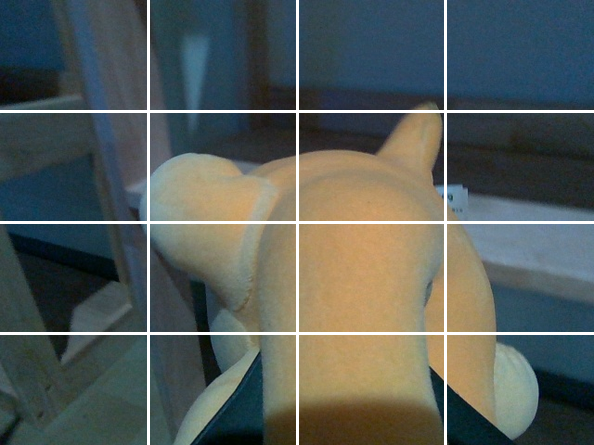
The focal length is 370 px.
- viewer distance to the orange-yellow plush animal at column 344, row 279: 7 cm
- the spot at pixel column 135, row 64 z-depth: 28 cm
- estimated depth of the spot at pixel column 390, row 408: 6 cm
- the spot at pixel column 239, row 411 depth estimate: 6 cm
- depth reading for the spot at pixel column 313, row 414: 6 cm
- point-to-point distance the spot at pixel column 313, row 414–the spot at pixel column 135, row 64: 30 cm
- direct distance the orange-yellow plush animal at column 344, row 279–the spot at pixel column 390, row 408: 2 cm
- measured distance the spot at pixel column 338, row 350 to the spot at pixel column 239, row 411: 2 cm
